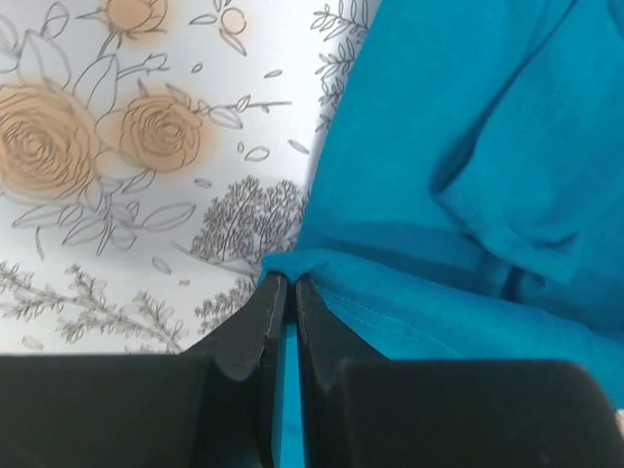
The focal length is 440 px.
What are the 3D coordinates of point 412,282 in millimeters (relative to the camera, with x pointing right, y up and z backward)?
(37, -18, -162)

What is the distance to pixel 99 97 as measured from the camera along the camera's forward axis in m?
0.14

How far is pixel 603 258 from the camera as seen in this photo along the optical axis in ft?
0.65

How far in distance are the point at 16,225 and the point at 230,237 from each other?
76mm

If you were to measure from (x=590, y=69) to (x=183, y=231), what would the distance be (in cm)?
15.6

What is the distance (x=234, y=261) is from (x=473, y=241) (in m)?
0.10

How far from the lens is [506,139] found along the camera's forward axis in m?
0.16

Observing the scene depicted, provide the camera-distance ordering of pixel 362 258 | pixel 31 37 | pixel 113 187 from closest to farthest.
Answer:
pixel 31 37 → pixel 113 187 → pixel 362 258

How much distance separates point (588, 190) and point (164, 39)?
0.16m

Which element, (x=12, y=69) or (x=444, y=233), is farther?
(x=444, y=233)

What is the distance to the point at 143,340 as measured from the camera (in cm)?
17.9

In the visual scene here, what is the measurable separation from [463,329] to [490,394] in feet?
0.44

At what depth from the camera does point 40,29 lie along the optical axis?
12.8 cm

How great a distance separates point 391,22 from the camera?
0.14 m

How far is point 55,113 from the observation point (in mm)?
138

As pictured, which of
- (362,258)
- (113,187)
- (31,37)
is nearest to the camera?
(31,37)

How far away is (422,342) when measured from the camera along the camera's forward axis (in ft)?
0.54

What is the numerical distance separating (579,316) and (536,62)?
0.12 m

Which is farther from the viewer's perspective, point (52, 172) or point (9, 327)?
point (9, 327)

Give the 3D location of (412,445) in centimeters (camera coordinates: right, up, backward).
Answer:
(0.7, -1.4, -3.0)

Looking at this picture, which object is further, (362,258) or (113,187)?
(362,258)

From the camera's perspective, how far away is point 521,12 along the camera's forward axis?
0.479 feet

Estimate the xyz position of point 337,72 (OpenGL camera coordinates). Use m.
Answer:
(0.009, 0.055, -0.150)
